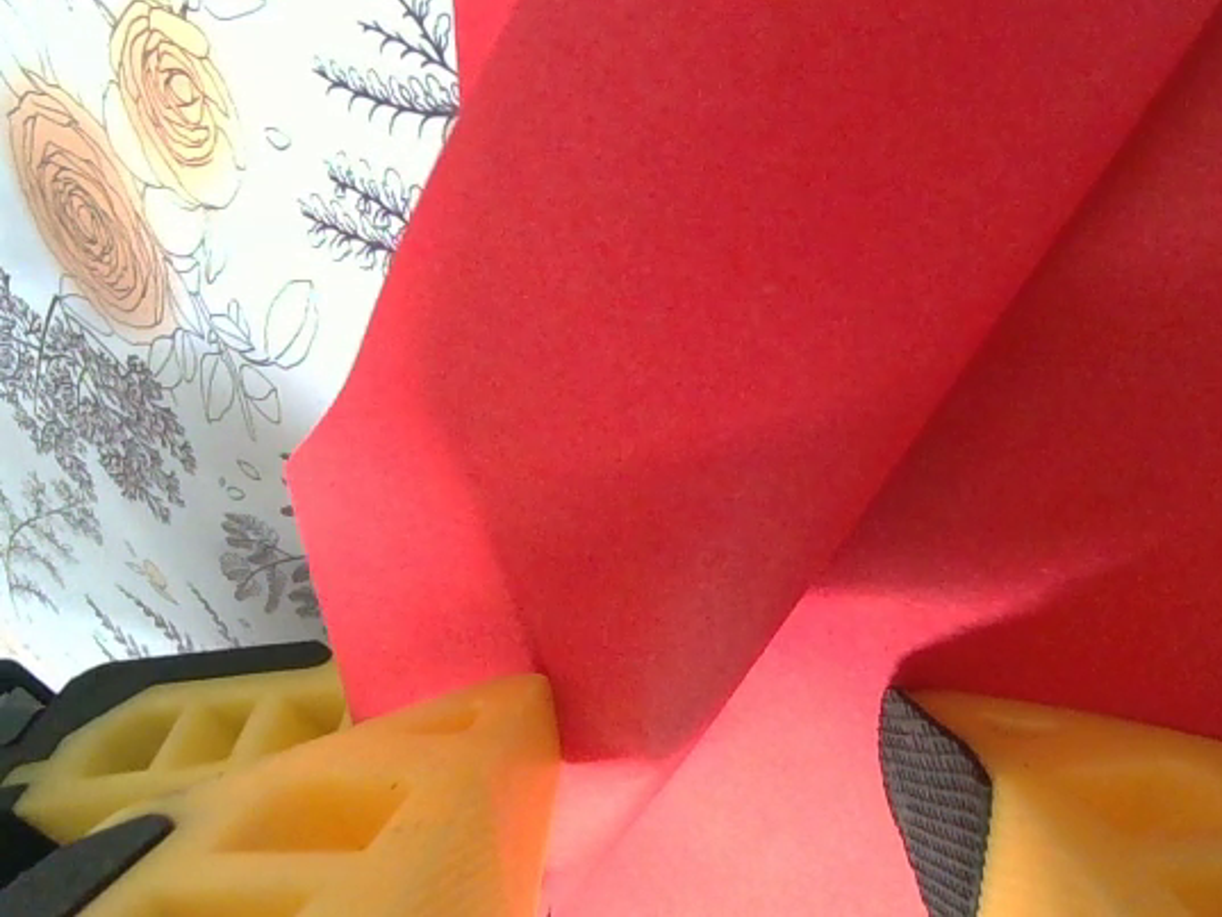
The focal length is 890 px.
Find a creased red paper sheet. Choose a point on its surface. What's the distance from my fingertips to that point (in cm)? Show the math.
Where the fingertips would meet: at (746, 708), depth ~ 9.3 cm
Creased red paper sheet: at (806, 87), depth ~ 6.2 cm
Forward = object depth - fingertip depth = 6.2 - 9.3 = -3.1 cm
Right of the fingertips ~ 0.4 cm
Down from the fingertips ~ -5.5 cm
Total distance = sqrt(forward**2 + right**2 + down**2) = sqrt((-3.1)**2 + 0.4**2 + (-5.5)**2) = 6.3 cm
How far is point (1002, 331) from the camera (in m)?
0.065
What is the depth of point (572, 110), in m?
0.070
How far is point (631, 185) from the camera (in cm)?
7.0
